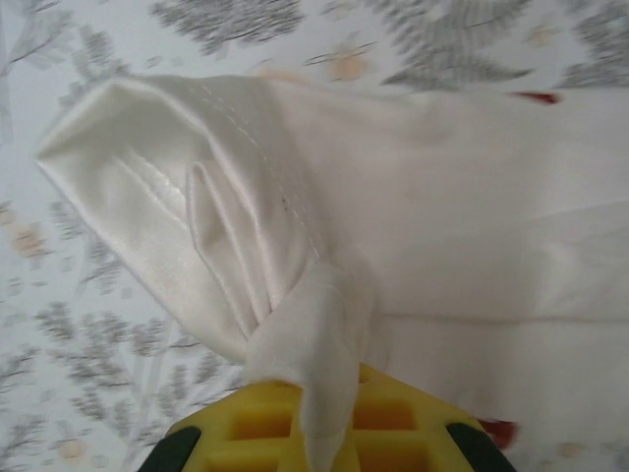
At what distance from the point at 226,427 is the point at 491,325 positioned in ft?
0.551

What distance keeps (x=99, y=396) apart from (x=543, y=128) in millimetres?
247

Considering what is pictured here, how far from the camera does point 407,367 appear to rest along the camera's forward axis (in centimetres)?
19.3

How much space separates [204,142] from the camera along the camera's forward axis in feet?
0.482

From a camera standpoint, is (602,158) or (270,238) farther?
(602,158)

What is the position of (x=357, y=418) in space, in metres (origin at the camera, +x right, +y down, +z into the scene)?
(0.007, 0.034, 0.071)

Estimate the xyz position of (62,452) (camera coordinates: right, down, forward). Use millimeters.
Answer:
(-117, 99, 173)

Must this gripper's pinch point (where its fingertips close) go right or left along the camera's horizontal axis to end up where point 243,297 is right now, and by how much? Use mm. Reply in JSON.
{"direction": "left", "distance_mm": 29}

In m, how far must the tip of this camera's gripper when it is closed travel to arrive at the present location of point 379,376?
0.017

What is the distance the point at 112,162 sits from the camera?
0.153m

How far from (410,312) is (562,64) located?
14.8 centimetres

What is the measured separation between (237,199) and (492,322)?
0.141 m

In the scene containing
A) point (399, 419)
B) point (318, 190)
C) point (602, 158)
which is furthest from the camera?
point (602, 158)

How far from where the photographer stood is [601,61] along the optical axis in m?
0.197

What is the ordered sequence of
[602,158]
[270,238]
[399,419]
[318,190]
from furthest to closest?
[602,158], [318,190], [270,238], [399,419]

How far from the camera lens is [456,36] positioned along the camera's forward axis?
181 mm

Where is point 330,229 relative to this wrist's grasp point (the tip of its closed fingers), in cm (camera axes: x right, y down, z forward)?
(0.5, -3.8, 8.3)

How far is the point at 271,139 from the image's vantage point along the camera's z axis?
0.164m

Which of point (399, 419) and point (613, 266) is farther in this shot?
point (613, 266)

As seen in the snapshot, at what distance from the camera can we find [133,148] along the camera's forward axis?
0.500 feet

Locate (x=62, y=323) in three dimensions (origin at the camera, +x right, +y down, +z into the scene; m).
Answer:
(-0.112, 0.038, 0.166)

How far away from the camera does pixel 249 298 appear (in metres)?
0.145

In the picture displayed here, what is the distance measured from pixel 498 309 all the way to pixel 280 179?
0.418ft

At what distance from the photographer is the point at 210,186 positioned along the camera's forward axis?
14.6 centimetres

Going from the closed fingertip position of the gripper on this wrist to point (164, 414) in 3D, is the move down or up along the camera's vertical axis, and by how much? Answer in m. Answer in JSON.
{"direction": "down", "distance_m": 0.049}

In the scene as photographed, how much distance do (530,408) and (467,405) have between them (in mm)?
38

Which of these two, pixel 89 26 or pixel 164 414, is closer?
pixel 89 26
